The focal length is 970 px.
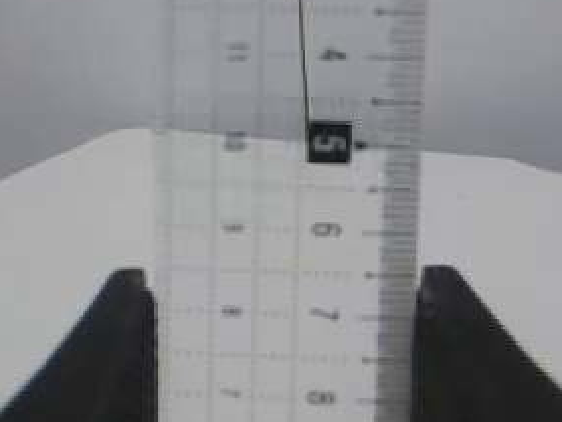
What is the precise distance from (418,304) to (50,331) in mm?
518

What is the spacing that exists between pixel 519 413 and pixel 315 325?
3.3cm

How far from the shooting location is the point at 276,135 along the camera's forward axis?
10.8 cm

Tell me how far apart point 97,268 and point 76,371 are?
60.2cm

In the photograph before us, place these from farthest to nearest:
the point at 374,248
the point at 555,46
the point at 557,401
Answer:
the point at 555,46 > the point at 374,248 > the point at 557,401

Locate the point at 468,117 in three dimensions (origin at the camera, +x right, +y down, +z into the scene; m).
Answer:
(0.179, -0.089, 0.925)

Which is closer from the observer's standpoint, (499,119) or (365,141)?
(365,141)

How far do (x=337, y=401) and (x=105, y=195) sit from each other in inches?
29.09

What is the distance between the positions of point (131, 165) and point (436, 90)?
30.0 centimetres

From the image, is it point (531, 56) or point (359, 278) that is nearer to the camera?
point (359, 278)

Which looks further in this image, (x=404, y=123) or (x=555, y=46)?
(x=555, y=46)

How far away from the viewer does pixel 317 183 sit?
110 mm

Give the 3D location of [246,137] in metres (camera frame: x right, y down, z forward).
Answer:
(-0.004, -0.008, 0.109)

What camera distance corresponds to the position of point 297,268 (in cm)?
11.3

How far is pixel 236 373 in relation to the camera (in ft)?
0.383

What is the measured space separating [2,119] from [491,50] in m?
0.596

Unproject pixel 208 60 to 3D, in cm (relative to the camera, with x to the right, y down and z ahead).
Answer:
(-0.8, -1.7, 10.7)

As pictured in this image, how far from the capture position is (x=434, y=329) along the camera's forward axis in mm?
101

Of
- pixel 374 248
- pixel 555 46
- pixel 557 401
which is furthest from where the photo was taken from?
pixel 555 46

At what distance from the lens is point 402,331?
110 millimetres

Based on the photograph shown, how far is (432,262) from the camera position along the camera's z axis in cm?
64.8

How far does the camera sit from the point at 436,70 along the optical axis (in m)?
0.922

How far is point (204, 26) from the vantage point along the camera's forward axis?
0.350 ft
